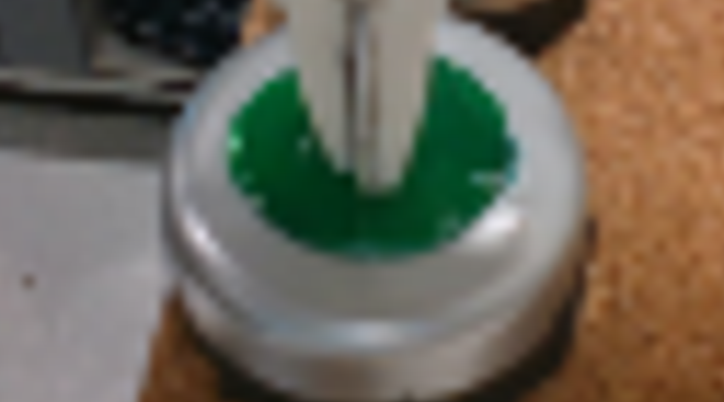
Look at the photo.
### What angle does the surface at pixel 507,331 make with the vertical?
13 deg

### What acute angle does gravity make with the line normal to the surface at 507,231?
19 deg

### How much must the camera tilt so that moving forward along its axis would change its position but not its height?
52 deg

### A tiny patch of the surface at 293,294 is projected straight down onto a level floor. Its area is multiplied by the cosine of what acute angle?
45 deg

